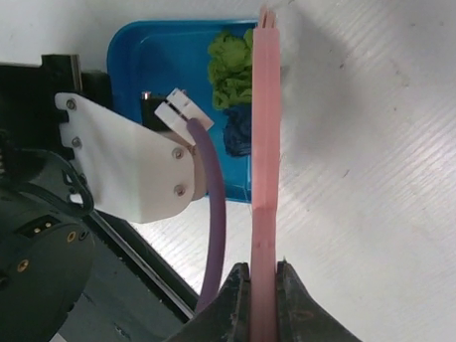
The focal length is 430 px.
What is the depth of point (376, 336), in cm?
34.1
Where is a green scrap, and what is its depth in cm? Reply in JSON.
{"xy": [231, 48], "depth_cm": 27.8}
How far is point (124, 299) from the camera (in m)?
0.400
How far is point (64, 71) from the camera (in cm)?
21.3
